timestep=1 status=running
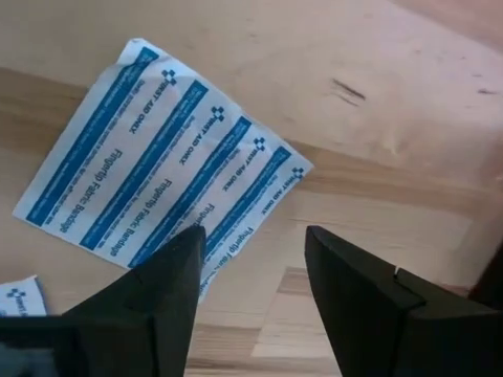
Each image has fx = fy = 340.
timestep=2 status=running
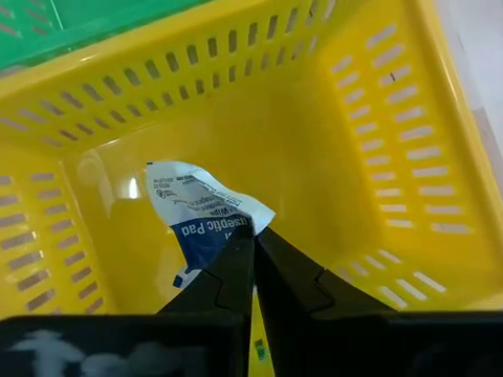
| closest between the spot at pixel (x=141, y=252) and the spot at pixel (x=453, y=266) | spot at pixel (x=453, y=266) |
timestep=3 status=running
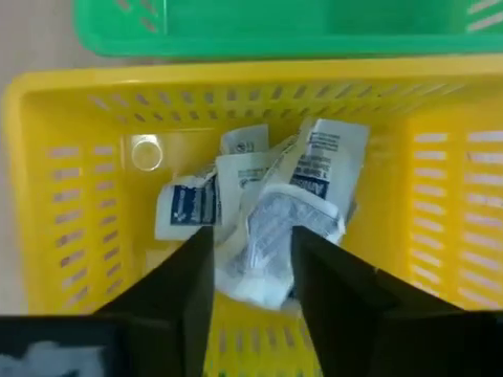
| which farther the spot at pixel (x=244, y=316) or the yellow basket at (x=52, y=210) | spot at pixel (x=244, y=316) |
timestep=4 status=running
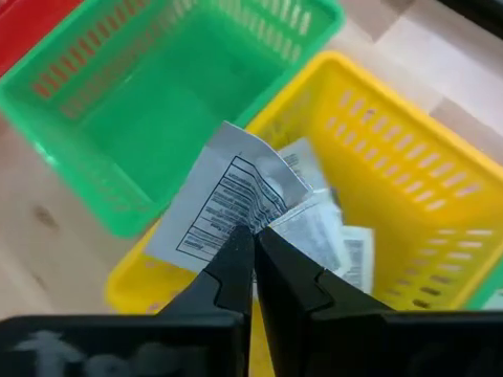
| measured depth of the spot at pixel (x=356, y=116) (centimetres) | 18.3 |
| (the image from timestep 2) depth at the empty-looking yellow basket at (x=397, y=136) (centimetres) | 13.1 |
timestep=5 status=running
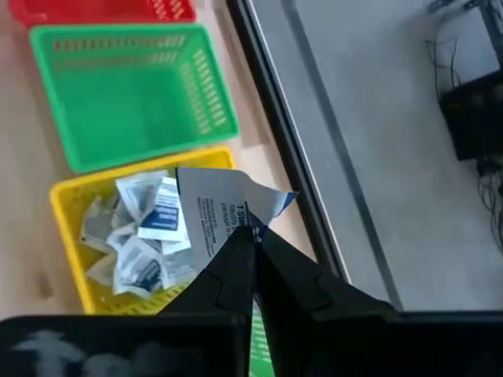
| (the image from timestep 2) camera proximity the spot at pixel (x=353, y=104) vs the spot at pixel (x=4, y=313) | spot at pixel (x=4, y=313) |
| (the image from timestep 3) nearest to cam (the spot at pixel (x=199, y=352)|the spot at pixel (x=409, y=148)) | spot at pixel (x=199, y=352) |
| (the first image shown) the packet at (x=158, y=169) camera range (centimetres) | 9.3 |
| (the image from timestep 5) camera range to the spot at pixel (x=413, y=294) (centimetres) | 207.6 |
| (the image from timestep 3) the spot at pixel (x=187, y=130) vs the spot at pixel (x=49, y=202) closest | spot at pixel (x=49, y=202) |
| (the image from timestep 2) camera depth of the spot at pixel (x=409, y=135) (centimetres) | 12.5 |
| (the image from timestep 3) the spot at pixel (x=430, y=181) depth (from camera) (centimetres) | 14.3 |
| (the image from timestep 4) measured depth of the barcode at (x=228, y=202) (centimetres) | 11.0 |
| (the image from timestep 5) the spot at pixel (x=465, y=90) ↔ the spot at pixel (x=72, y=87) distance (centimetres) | 293.3 |
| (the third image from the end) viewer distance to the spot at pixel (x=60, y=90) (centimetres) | 9.2 |
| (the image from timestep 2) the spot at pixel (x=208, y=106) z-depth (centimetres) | 15.2 |
